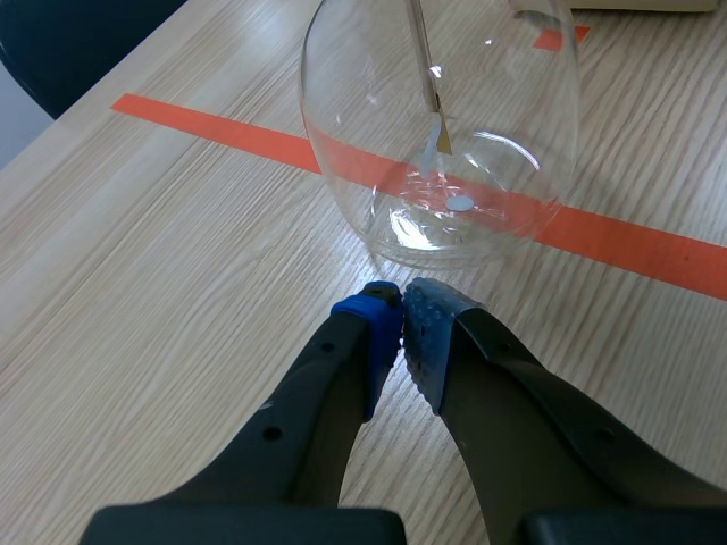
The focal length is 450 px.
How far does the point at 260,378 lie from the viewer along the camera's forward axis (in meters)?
0.183

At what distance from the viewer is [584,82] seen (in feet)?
0.687

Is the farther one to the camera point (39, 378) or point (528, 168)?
point (39, 378)

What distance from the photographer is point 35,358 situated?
23.6 centimetres

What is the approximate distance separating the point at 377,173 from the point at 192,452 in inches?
5.77

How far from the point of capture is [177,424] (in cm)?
18.5

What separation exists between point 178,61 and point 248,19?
0.068 metres

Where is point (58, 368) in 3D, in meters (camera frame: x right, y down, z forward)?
(-0.158, 0.044, 0.226)

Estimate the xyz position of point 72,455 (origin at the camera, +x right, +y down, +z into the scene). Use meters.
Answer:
(-0.130, 0.077, 0.194)

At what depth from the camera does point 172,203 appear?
0.882 feet

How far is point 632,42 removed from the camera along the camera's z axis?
0.696ft

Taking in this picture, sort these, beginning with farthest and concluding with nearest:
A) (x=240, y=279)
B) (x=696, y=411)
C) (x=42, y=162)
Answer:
(x=42, y=162) → (x=240, y=279) → (x=696, y=411)

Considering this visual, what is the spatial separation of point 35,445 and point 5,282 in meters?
0.137

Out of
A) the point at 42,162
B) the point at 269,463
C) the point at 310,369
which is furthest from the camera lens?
the point at 42,162

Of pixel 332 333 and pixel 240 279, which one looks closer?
pixel 332 333

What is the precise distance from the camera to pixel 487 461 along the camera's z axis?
3.62 inches

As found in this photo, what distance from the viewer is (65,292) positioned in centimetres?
25.8

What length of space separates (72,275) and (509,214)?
24.9cm

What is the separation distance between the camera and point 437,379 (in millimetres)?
112

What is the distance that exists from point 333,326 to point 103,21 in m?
0.504

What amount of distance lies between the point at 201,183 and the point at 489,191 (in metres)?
0.172

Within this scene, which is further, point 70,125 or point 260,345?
point 70,125

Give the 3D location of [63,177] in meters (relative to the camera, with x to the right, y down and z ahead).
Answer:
(-0.229, -0.079, 0.334)
